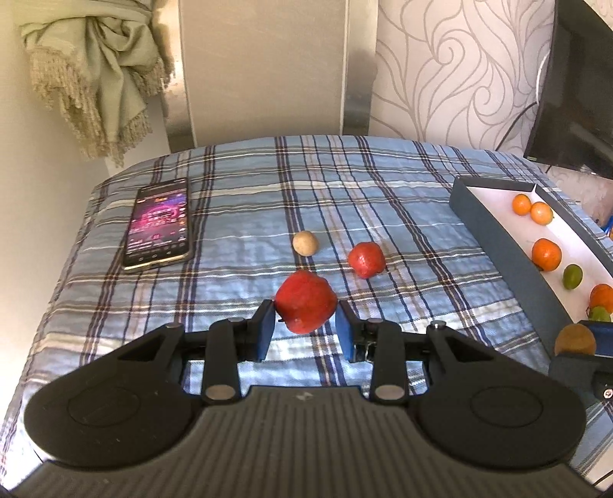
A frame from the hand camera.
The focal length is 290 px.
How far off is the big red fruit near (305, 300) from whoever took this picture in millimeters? 142 mm
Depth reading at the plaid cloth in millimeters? 357 mm
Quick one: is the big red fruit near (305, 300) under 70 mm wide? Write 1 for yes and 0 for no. 1
